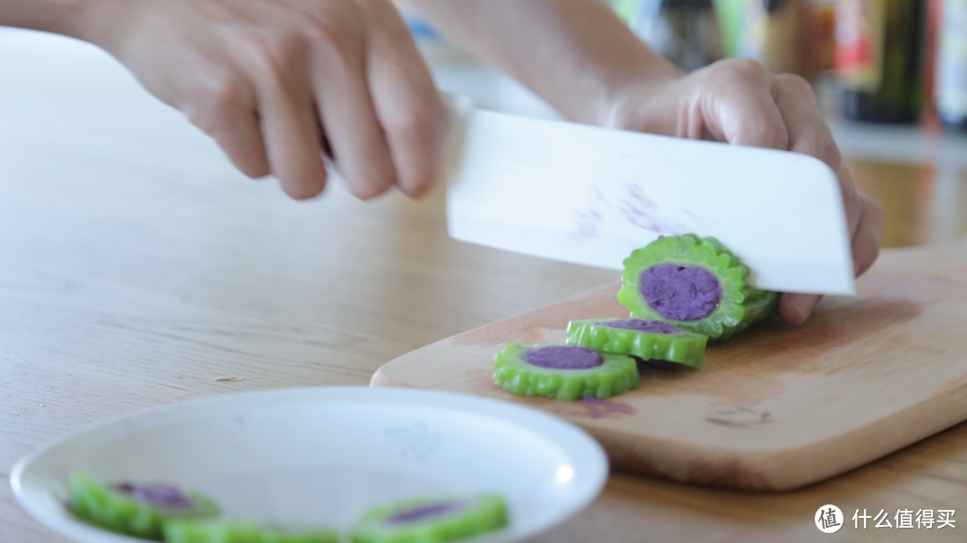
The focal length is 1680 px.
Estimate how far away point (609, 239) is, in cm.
72.2
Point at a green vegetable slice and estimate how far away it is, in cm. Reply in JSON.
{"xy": [711, 261], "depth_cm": 69.8}
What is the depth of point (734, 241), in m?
0.701
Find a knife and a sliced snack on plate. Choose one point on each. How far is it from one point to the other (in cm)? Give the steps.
Knife: pixel (642, 196), depth ≈ 70.7 cm
Sliced snack on plate: pixel (133, 504), depth ≈ 50.5 cm
Offset across the image ≈ 20.0 cm
Depth offset = 70.7 - 50.5 = 20.2 cm
Total distance = √(offset across the image² + depth offset²) = √(20.0² + 20.2²) = 28.4 cm
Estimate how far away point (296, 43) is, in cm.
66.1
